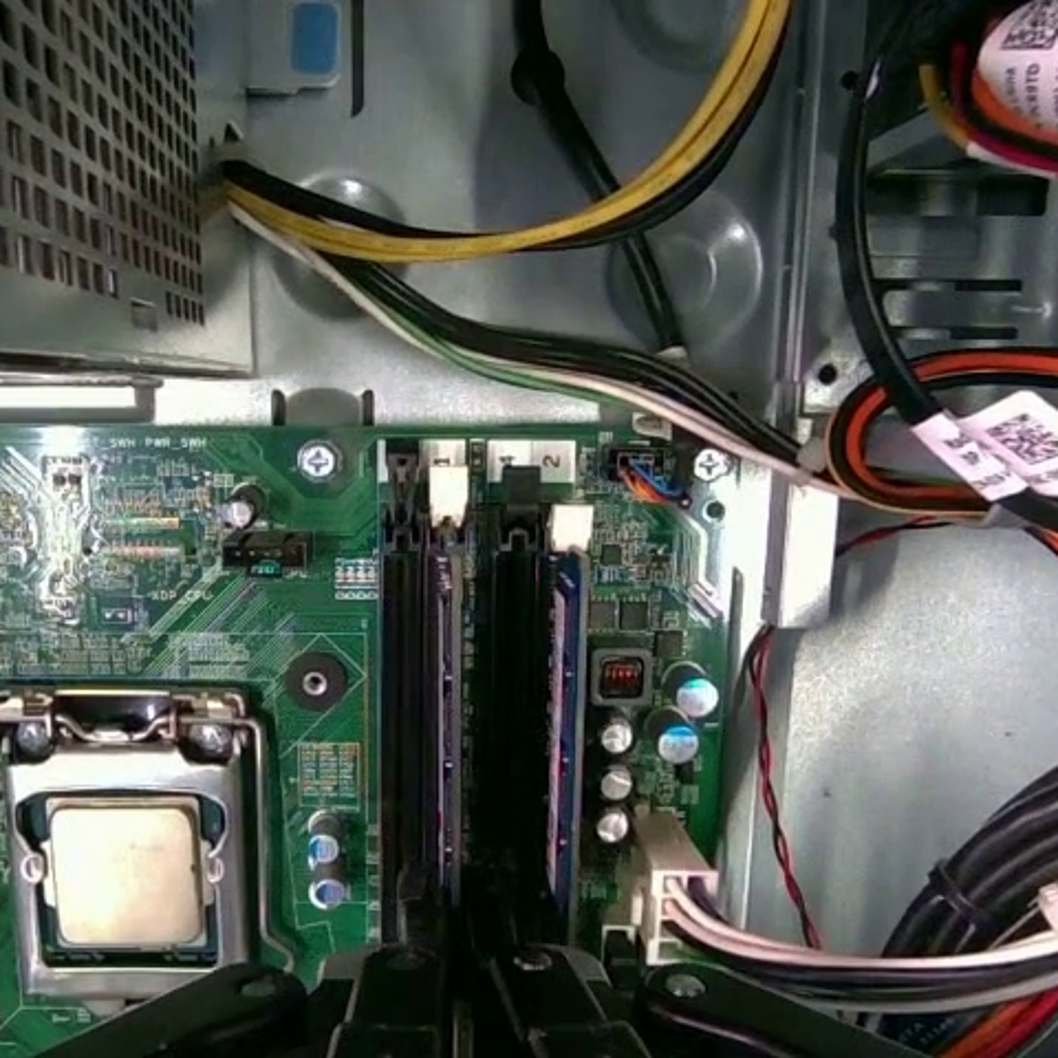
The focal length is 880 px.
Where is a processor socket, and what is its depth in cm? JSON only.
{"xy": [131, 840], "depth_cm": 17.1}
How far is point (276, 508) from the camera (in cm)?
16.7
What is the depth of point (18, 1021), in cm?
18.5
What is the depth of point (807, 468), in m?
0.150
